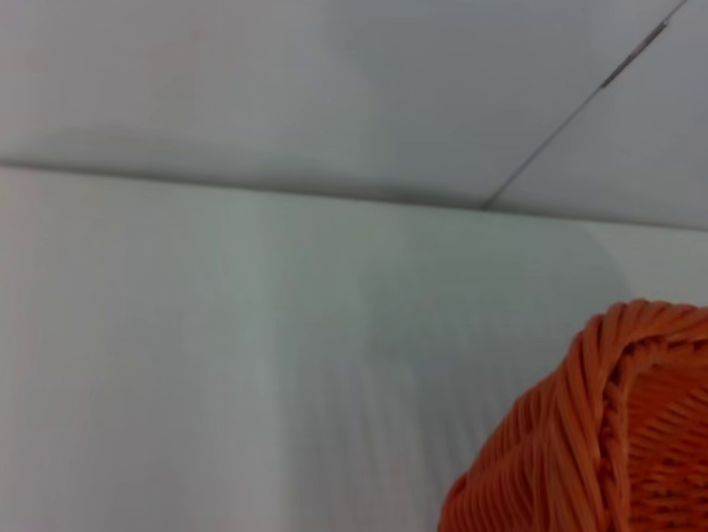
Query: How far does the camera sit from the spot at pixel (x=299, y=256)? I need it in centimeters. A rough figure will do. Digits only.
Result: 37
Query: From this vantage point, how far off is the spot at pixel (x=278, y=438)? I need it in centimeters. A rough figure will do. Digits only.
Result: 32
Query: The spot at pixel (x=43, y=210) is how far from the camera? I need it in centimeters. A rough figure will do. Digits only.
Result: 33
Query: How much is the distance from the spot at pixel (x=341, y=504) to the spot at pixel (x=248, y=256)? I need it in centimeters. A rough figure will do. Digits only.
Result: 11
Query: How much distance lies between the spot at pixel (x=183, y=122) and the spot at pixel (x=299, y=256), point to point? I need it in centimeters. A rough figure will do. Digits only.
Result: 8
